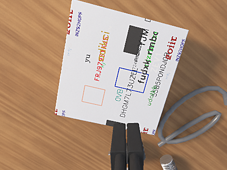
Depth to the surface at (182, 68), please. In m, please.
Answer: 0.213 m
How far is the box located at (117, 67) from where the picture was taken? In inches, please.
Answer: 6.7 in
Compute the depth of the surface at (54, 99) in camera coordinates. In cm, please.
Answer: 23.4 cm
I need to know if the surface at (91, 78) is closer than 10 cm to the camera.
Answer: no
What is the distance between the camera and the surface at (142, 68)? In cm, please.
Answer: 16.8 cm
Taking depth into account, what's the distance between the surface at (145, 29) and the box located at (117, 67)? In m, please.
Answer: 0.047 m
